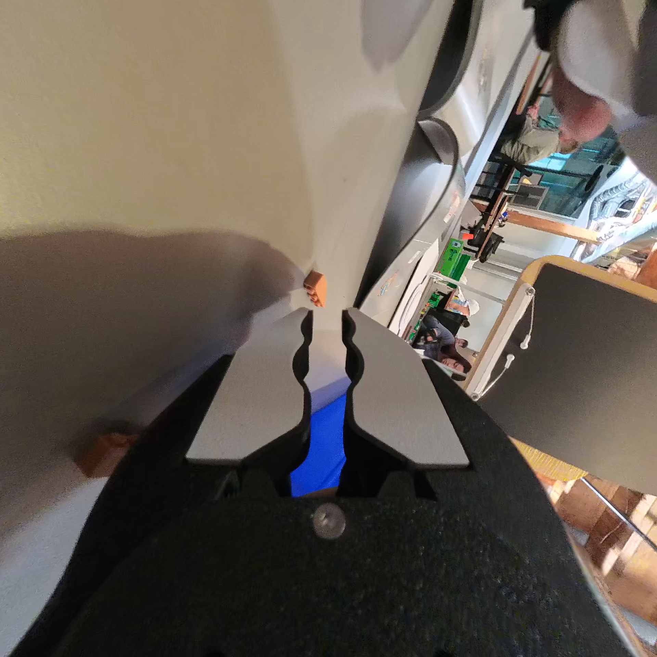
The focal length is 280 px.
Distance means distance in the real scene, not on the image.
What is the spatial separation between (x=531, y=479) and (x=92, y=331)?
4.47 inches

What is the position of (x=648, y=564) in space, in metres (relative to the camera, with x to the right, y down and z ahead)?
(2.754, 2.028, 2.369)

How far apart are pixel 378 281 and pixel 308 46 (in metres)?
0.152

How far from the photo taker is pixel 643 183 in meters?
4.520

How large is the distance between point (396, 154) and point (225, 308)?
0.158 m

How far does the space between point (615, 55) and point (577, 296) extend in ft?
1.516

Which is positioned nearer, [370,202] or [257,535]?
[257,535]

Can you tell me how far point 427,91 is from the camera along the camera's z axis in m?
0.185

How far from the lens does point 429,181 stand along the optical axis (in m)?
0.276

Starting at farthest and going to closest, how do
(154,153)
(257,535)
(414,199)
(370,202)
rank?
(414,199)
(370,202)
(154,153)
(257,535)

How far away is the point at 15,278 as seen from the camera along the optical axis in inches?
2.22

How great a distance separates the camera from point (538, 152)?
302.4 cm

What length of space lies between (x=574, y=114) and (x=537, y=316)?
434mm

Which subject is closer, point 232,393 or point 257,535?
point 257,535

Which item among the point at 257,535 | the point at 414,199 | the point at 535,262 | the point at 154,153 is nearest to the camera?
the point at 257,535

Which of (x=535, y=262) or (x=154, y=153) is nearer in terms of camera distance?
(x=154, y=153)

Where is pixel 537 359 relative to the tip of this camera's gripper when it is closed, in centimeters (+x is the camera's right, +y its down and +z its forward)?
(34.4, 5.9, 30.9)

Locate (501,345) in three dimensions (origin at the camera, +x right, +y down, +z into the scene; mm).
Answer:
(281, 28, 448)

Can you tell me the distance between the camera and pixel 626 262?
4.671 m

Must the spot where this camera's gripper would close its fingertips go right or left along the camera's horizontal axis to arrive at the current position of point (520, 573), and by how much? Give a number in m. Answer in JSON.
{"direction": "right", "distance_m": 0.031}

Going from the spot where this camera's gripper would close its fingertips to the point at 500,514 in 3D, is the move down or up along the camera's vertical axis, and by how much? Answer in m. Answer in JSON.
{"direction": "down", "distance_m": 0.046}

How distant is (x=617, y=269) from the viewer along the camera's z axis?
4841 mm

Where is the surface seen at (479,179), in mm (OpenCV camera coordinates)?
(2358, -2320, 4292)

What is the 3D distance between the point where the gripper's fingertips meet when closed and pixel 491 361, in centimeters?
41.5

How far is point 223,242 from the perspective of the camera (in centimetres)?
9.7

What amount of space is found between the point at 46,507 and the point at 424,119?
0.265 meters

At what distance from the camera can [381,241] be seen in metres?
0.232
